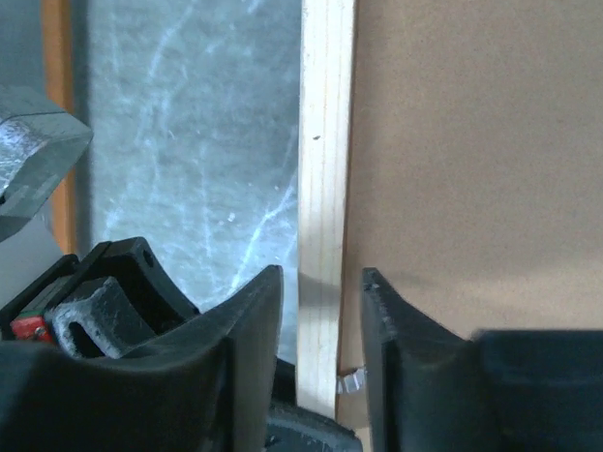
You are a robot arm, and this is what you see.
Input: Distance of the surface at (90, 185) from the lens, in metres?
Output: 0.405 m.
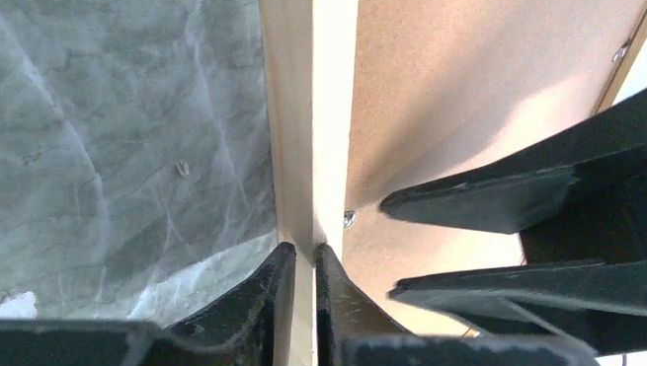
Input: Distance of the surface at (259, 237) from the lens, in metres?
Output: 0.153 m.
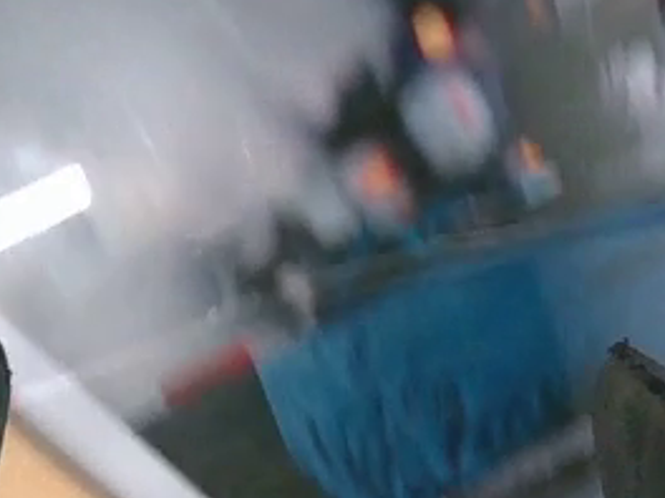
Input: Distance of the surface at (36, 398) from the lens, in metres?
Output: 0.252 m.
